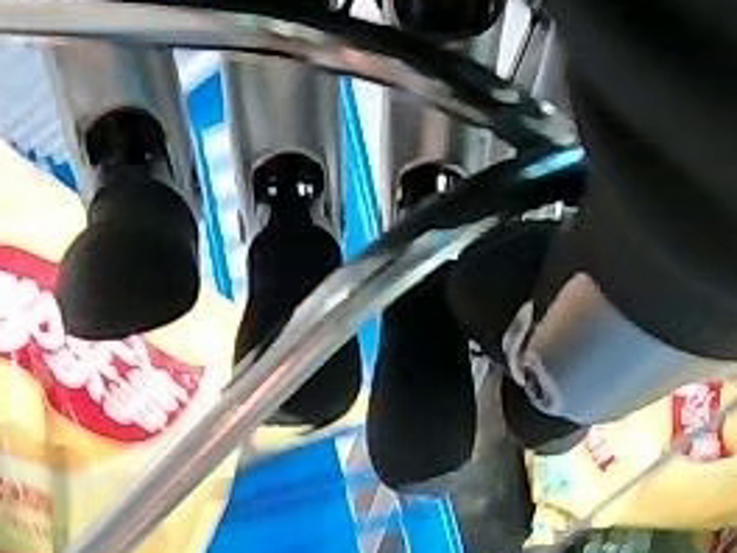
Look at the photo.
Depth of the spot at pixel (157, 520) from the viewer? 11.3 centimetres
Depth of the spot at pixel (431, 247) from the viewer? 10.1 centimetres
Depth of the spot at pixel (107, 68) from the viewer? 11.0 centimetres
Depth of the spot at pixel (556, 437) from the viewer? 12.5 centimetres
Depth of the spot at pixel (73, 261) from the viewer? 11.4 centimetres
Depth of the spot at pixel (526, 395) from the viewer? 11.4 centimetres
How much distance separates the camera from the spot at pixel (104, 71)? 11.1 centimetres
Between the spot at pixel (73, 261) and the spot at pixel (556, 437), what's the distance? 7.1 centimetres
